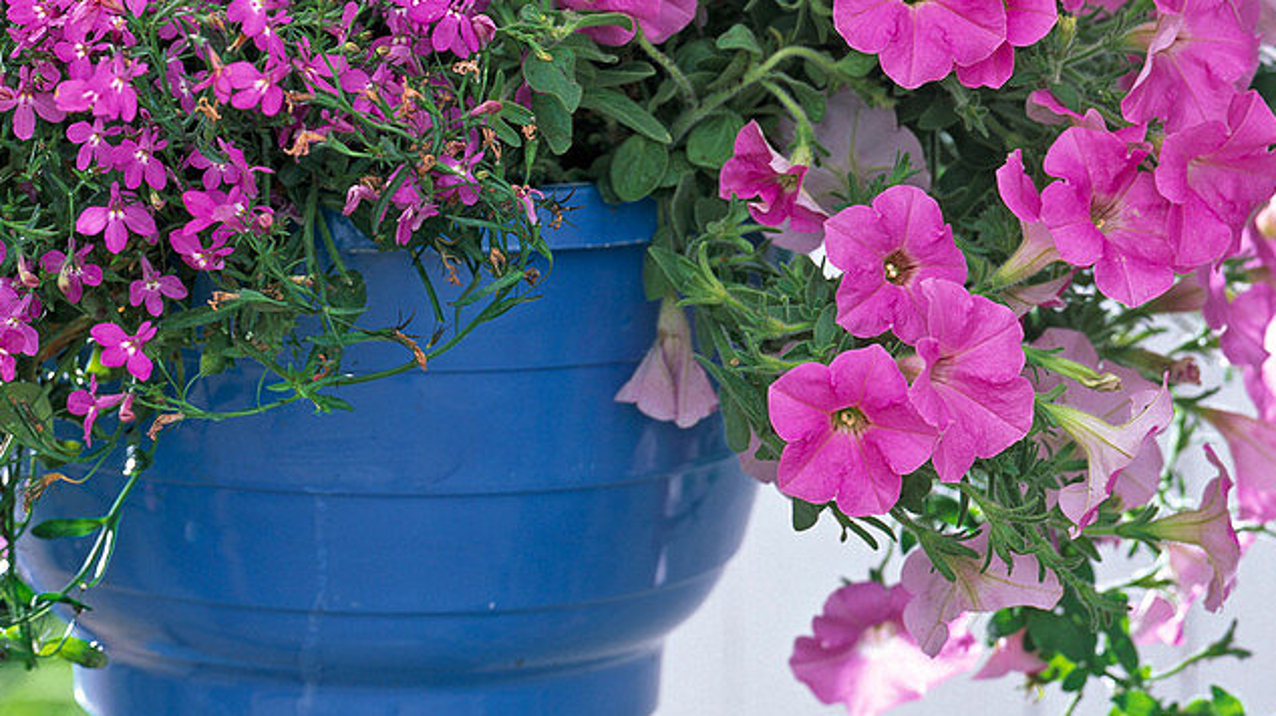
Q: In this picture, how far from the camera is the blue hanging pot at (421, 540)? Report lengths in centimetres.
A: 96.5 centimetres.
